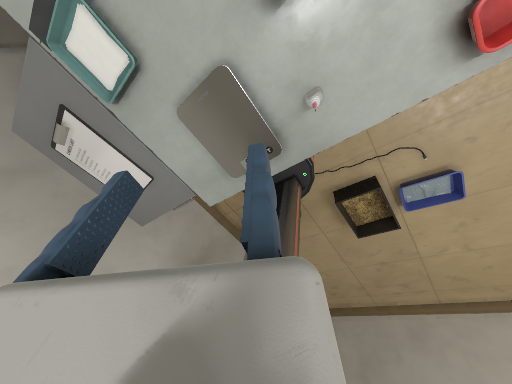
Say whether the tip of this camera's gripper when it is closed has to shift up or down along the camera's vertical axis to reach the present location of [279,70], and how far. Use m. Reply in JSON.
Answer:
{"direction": "up", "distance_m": 0.206}

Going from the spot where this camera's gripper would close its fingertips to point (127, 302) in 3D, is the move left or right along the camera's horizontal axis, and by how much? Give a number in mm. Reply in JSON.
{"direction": "left", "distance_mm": 35}

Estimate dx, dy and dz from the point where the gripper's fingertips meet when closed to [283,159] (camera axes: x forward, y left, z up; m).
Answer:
(0.333, -0.073, 0.057)

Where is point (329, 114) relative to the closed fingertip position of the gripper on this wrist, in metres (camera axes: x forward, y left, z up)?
(0.247, -0.155, 0.135)

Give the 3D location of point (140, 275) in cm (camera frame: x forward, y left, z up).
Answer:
(6.2, 3.8, -2.8)

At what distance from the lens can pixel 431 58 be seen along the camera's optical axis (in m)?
0.300

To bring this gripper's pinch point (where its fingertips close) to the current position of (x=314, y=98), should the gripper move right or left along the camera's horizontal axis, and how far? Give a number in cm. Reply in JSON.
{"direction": "right", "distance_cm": 10.1}

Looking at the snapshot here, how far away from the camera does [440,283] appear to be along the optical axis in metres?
1.775

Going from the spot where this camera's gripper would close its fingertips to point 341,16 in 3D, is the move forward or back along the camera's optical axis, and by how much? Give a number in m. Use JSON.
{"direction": "forward", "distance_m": 0.157}

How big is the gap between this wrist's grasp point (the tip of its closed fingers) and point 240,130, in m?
0.314

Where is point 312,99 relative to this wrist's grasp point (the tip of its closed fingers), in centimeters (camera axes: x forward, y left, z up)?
(17.8, -9.8, 13.1)

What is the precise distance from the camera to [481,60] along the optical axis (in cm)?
28.9

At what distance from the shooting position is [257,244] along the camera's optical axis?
0.229 feet

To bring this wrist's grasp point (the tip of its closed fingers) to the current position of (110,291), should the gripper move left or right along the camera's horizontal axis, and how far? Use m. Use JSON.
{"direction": "left", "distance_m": 0.043}

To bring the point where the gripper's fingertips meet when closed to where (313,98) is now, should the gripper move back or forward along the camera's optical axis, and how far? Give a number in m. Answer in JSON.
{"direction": "forward", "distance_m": 0.177}

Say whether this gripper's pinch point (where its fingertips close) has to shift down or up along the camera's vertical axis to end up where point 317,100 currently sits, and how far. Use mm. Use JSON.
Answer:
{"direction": "up", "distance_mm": 128}

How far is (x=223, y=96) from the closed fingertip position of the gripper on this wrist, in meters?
0.312
